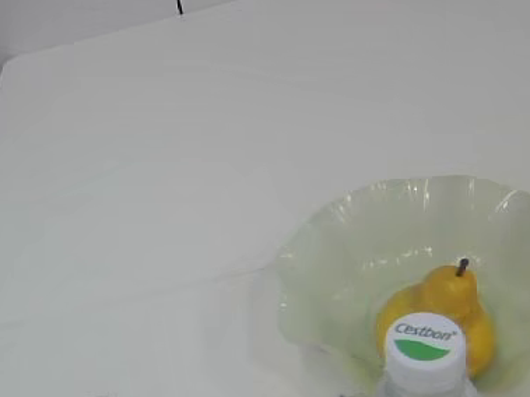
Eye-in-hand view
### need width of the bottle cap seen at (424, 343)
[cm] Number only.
3.0

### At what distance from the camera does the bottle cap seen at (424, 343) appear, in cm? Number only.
28.4

